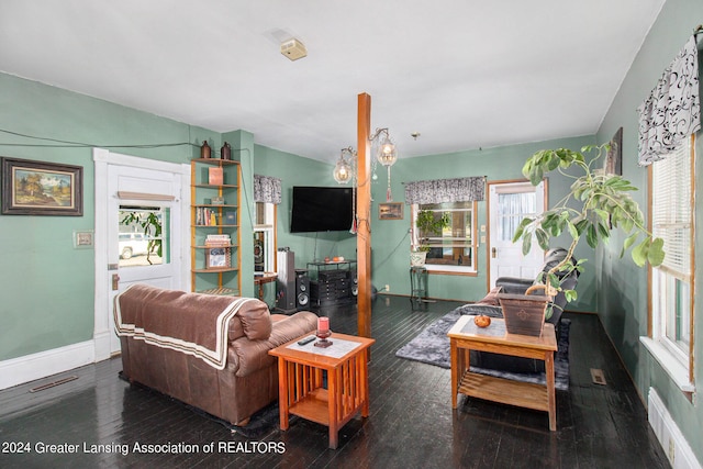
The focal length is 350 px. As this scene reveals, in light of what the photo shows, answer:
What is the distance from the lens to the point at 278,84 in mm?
3320

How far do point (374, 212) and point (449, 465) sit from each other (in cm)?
541

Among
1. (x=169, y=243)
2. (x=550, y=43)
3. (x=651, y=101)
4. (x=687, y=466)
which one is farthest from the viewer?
(x=169, y=243)

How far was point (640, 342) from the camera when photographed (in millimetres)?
2553

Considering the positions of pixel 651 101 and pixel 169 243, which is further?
pixel 169 243

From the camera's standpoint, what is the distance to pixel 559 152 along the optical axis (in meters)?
2.05

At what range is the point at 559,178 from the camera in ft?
17.7

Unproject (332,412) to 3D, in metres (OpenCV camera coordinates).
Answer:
(-0.11, 1.06, 2.07)

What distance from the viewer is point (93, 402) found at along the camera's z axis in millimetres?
2676

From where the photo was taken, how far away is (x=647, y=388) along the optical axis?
2449 millimetres

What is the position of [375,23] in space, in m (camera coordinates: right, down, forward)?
(0.16, -1.43, 2.35)

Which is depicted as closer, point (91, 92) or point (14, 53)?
point (14, 53)

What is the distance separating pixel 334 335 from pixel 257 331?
565mm

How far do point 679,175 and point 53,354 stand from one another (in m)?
5.08

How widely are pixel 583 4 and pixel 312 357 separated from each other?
2.79m

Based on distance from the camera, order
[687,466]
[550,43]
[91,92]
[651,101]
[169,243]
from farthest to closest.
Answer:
[169,243] → [91,92] → [550,43] → [651,101] → [687,466]

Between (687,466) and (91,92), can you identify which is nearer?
(687,466)

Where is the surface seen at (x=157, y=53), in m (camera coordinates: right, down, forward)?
(-1.53, -1.43, 2.73)

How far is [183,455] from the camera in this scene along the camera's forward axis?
2049mm

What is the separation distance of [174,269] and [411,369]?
3.11 meters

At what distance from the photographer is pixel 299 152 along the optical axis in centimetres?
613

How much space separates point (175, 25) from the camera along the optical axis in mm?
2369

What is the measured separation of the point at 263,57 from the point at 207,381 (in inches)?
98.3
